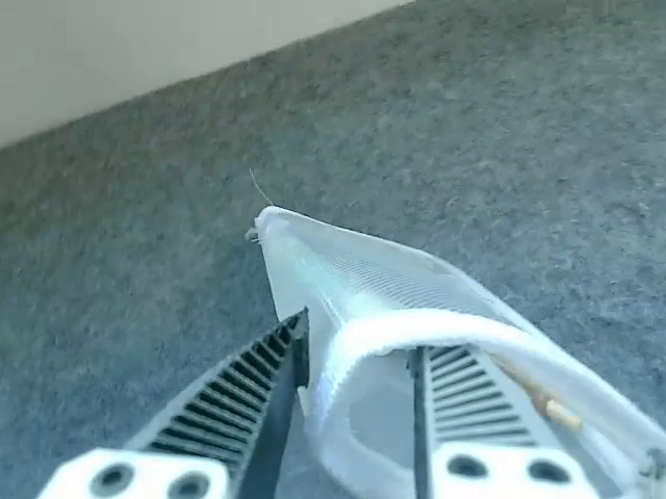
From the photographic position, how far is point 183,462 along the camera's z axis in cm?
7.4

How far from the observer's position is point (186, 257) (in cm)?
36.9

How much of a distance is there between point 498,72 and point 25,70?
15.47 inches

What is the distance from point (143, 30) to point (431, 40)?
24.1 cm

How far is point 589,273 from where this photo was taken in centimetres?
29.1

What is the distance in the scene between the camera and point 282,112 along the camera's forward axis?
402mm

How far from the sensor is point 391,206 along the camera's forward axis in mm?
343

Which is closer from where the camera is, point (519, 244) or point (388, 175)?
point (519, 244)

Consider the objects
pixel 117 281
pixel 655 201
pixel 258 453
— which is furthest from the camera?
pixel 117 281

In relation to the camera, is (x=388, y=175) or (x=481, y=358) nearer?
(x=481, y=358)

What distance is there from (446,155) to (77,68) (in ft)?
1.07

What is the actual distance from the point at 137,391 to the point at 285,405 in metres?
0.27

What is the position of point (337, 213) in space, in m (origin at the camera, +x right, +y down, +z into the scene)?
(0.004, -0.028, 0.352)

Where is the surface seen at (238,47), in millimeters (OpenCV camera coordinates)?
(-85, -185, 429)

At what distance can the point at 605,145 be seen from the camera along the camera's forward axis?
1.059 ft

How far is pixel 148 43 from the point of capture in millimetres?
406

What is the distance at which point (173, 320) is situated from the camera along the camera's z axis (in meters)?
0.35
